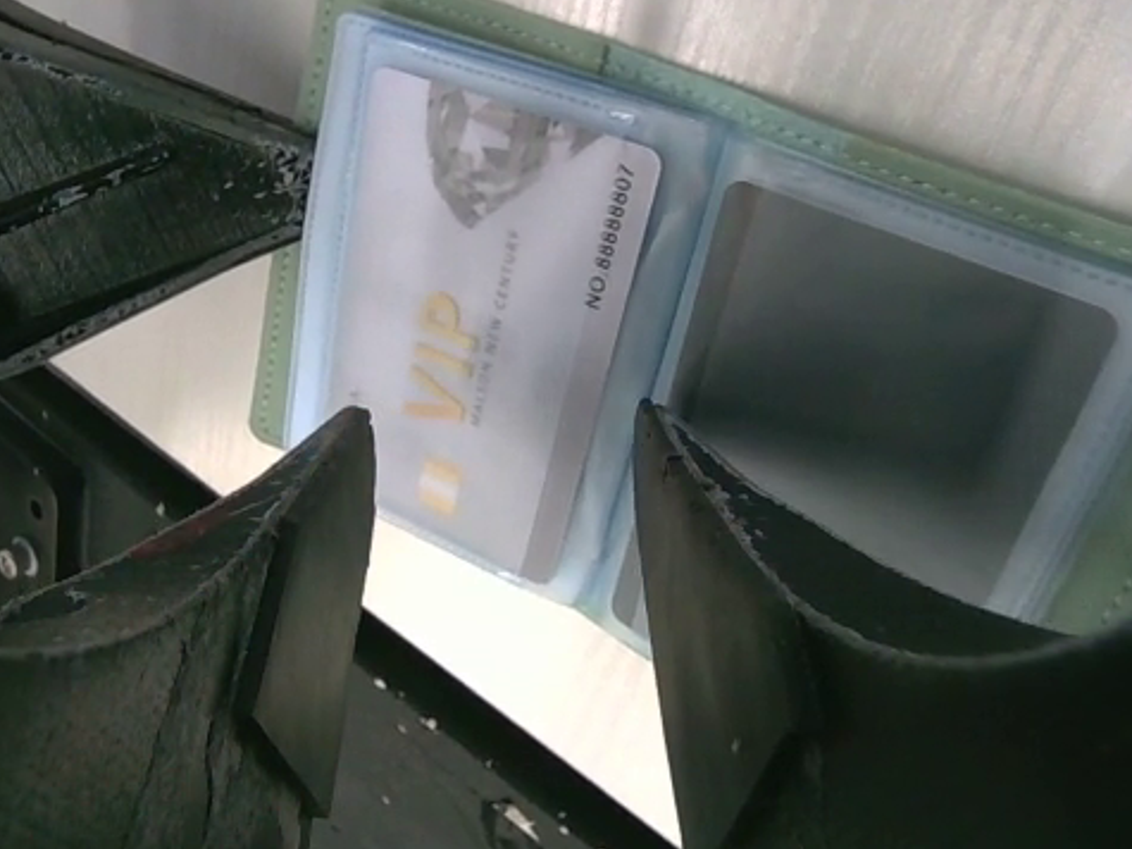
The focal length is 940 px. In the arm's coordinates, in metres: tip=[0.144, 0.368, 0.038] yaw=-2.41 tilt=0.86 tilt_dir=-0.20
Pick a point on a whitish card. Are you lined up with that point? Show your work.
Whitish card: at (482, 315)
Where the gripper would land if it went straight down: (564, 396)
Error right in the image ~ -0.017 m
Error up in the image ~ 0.013 m
Image right, in the arm's axes = (cos(yaw), sin(yaw)) = (cos(-2.41), sin(-2.41)) = (-0.744, -0.668)
Image up, in the arm's axes = (-sin(yaw), cos(yaw)) = (0.668, -0.744)
Move = error right * image right + error up * image up = -0.017 * (-0.744, -0.668) + 0.013 * (0.668, -0.744) = (0.021, 0.002) m
Target = tip + move = (0.144, 0.368) + (0.021, 0.002) = (0.165, 0.370) m
Distance to move = sqrt(0.021**2 + 0.002**2) = 0.021 m
Lined up (within 0.02 m)? 0.021 >= 0.02, so no
